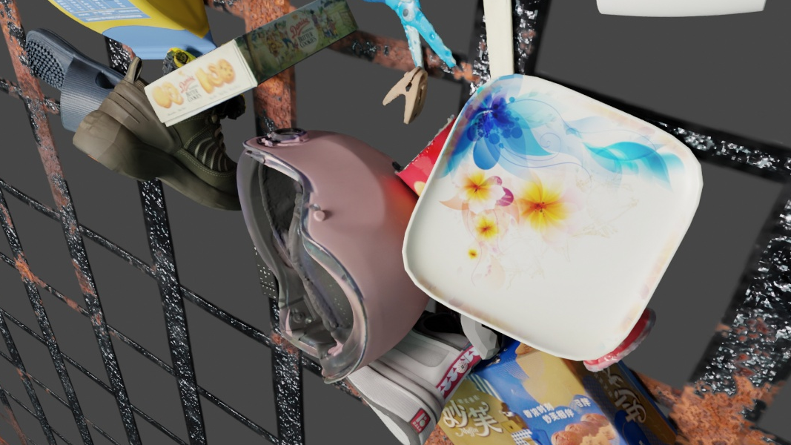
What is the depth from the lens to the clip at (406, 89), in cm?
60.3
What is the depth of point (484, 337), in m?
0.53
